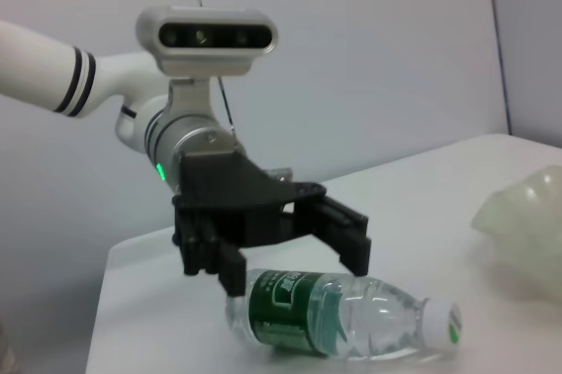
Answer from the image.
- How far from the camera would you say the bottle near (340,316) is?
- 42.1cm
- How wide is the white cap near (441,322) where the fingers would close on it?
- 2.7cm
- how far is the bottle near (340,316) from the white cap near (441,322) in real life
- 6.8cm
